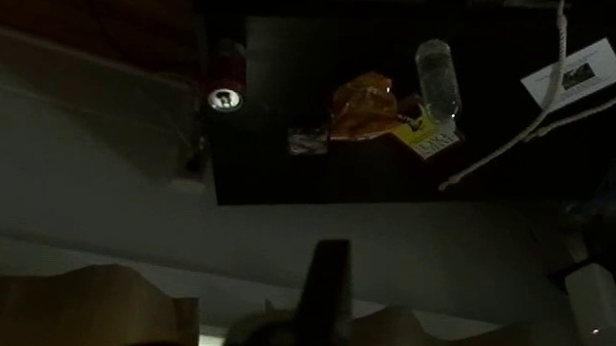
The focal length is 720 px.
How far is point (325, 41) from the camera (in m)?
1.243
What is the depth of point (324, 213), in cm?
177.8
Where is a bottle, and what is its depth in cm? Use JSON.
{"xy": [438, 77], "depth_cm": 124.9}
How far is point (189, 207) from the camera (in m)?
1.610
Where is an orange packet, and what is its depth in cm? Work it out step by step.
Position in the image: (362, 108)
Edges: (330, 114), (396, 97)
Span in the image = sqrt((396 - 330)^2 + (114 - 97)^2) = 68 px
True span: about 12.5 cm
Depth = focal length * true span / span in the image = 720 * 12.5 / 68 = 132.4 cm
